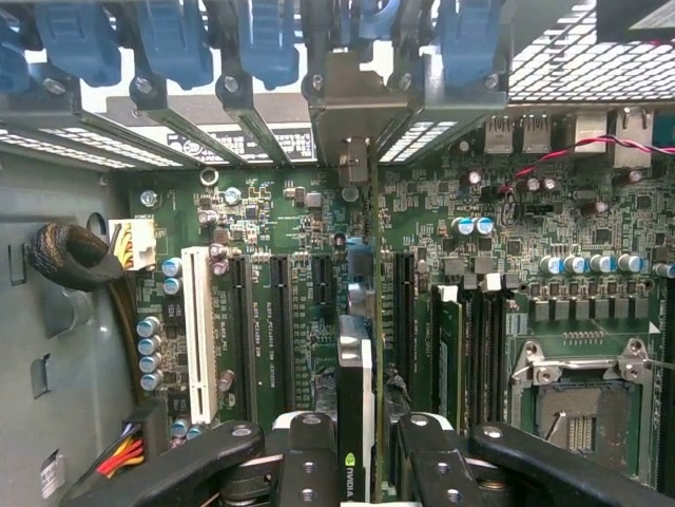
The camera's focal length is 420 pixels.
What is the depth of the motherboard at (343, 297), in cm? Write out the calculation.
Real size ≈ 27.5 cm
Edge pixels: (137, 281), (665, 322)
Size in pixels = √((665 - 137)² + (322 - 281)²) = 530 px
Distance from the camera = focal length × real size / size in pixels = 420 × 27.5 / 530 = 21.8 cm
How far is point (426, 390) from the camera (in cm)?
21.5
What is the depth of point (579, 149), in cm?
17.9
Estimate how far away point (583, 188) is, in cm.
20.9
